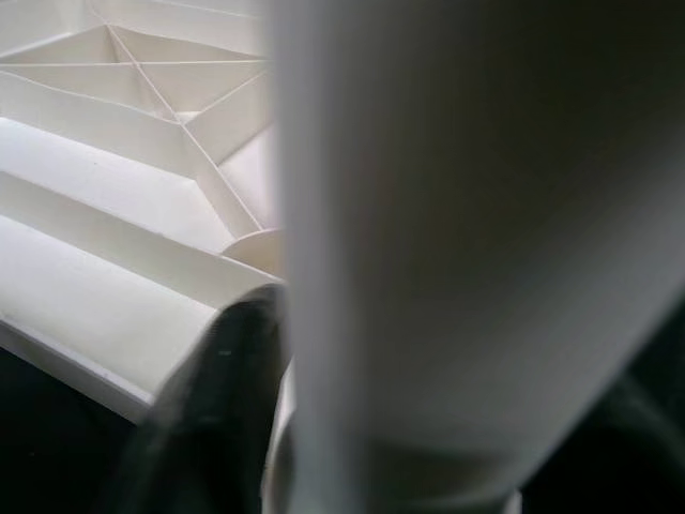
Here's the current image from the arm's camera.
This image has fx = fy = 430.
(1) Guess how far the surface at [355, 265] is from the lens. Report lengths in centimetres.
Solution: about 6.6 centimetres
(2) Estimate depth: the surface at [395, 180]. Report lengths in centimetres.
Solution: about 6.2 centimetres
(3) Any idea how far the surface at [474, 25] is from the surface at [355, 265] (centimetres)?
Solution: about 3.6 centimetres
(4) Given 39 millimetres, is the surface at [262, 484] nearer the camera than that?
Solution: no
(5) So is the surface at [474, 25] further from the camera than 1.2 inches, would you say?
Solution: yes
